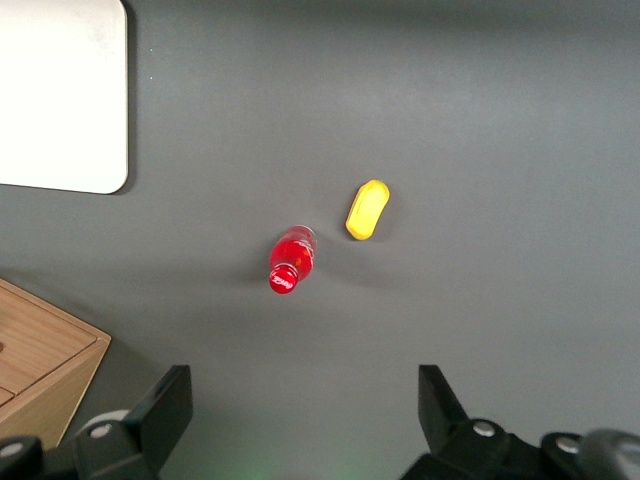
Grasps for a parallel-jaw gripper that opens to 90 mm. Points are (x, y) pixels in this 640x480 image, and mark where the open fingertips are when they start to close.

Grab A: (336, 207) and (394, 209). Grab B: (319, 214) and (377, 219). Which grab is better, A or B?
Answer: A

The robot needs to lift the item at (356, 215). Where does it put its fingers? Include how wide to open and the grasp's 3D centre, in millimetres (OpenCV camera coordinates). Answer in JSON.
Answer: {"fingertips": [[346, 199], [383, 216]], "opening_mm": 56, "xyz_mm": [56, -45, 538]}

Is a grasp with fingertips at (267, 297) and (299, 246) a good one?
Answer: Yes

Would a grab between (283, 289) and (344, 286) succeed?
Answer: No

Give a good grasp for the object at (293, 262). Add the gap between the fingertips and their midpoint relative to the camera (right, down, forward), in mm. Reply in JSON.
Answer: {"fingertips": [[255, 271], [316, 269]], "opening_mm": 65, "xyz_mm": [-41, 32, 410]}

